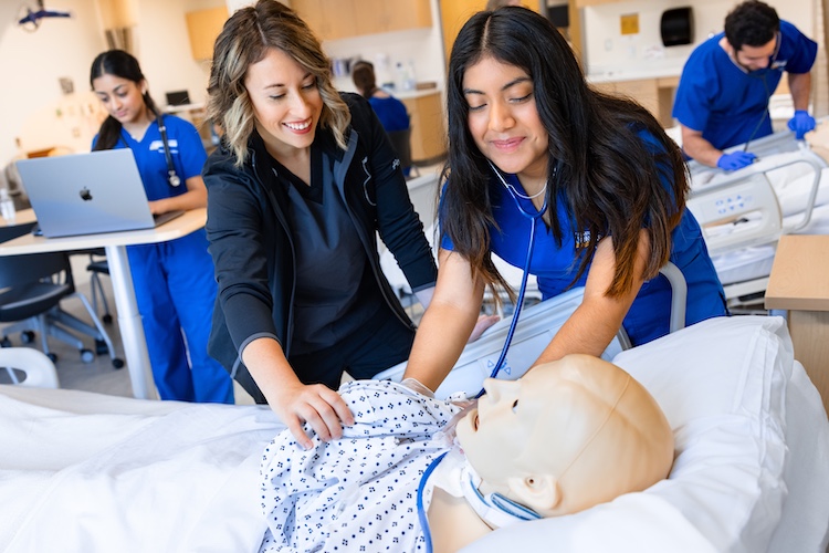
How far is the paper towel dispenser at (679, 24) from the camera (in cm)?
625.4
